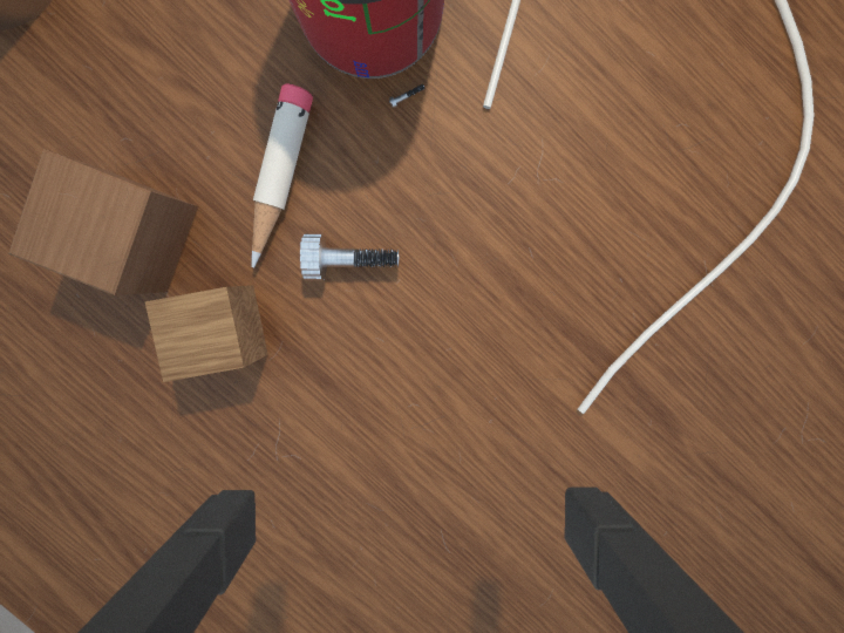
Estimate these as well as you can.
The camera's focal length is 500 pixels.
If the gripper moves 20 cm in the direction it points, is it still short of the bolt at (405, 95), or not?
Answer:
no
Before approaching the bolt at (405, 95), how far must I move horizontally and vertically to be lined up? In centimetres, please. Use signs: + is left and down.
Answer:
(+0, -16)
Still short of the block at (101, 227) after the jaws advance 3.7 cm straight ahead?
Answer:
yes
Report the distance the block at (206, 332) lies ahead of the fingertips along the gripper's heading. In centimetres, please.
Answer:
9
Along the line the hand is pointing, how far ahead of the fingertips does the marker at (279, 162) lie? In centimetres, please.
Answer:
12
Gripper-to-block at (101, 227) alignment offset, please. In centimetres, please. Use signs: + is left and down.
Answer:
(+13, -9)
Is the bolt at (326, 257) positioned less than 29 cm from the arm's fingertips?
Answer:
yes
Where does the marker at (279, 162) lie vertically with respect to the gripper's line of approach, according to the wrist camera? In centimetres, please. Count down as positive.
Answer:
-13
